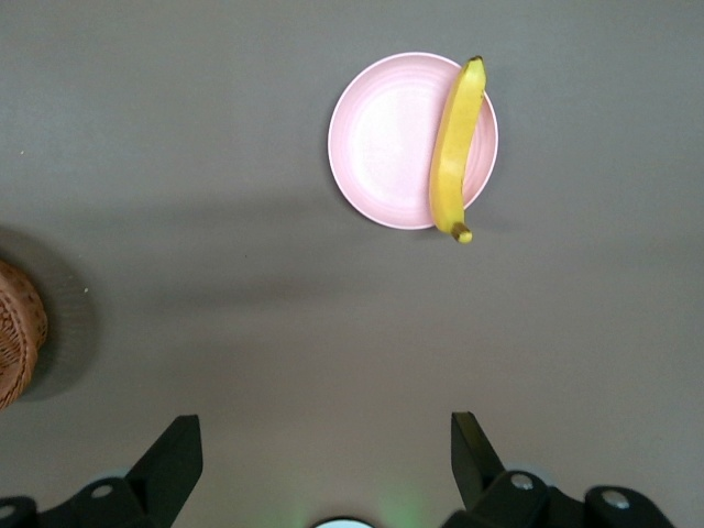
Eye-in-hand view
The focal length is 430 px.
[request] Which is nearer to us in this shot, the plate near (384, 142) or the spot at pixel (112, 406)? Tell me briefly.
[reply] The nearer one is the plate near (384, 142).
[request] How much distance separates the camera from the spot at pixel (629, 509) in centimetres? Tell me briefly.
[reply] It's about 9.1 cm away.
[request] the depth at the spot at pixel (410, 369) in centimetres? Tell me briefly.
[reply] It's about 59.0 cm away.
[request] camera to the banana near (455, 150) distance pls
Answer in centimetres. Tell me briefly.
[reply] About 47.2 cm from the camera.
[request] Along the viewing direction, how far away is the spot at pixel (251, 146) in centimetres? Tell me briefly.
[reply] Around 50.7 cm.
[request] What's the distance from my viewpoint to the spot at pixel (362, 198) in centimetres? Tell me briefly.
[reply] It's 51.6 cm away.
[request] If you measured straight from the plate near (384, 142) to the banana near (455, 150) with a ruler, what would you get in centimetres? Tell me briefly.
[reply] Looks like 8.5 cm.
